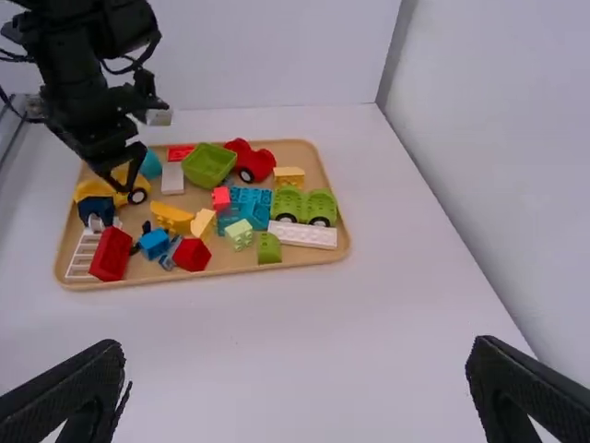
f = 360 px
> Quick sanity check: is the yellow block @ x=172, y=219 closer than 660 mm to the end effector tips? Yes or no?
Yes
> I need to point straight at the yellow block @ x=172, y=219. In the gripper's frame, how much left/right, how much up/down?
Left: 162 mm, then down: 124 mm
